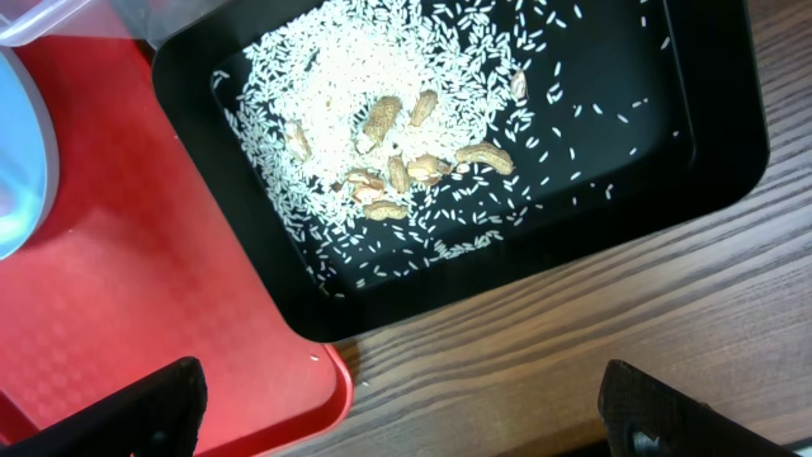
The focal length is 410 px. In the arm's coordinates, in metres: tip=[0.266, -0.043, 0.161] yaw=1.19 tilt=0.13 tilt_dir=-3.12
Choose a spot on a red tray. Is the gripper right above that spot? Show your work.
Red tray: pixel (133, 292)
Spot straight below the gripper: (417, 200)
Offset right in the picture ≈ -0.202 m
Offset up in the picture ≈ -0.073 m
Picture right, in the arm's axes = (cos(yaw), sin(yaw)) = (cos(1.19), sin(1.19)) = (0.372, 0.928)
Picture up, in the arm's axes = (-sin(yaw), cos(yaw)) = (-0.928, 0.372)
Move = offset right × picture right + offset up × picture up = -0.202 × (0.372, 0.928) + (-0.073) × (-0.928, 0.372) = (-0.007, -0.215) m
New position = tip + move = (0.266, -0.043) + (-0.007, -0.215) = (0.259, -0.258) m
Distance to move = √((-0.007)² + (-0.215)²) = 0.215 m
Lined up (within 0.02 m)? 0.215 ≥ 0.02, so no
